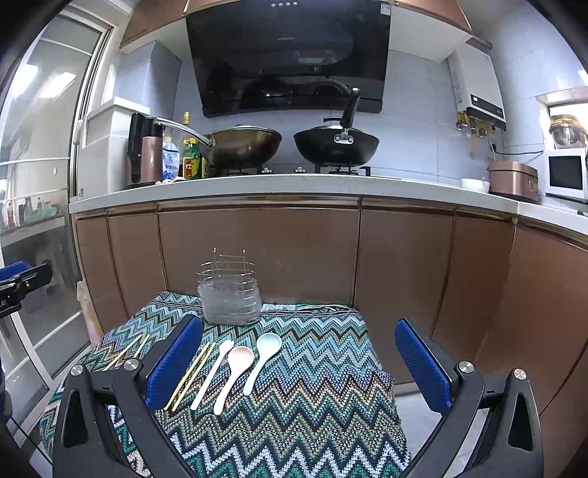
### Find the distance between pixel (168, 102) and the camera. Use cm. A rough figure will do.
90 centimetres

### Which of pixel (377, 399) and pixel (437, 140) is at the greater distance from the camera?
pixel (437, 140)

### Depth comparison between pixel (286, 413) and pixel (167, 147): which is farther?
pixel (167, 147)

